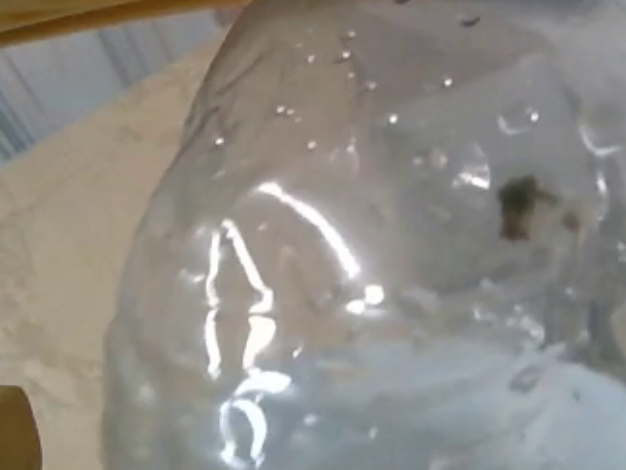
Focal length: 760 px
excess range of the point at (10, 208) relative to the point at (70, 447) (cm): 12.4
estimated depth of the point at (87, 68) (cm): 67.0
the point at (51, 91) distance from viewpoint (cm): 66.3
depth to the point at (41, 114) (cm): 67.0
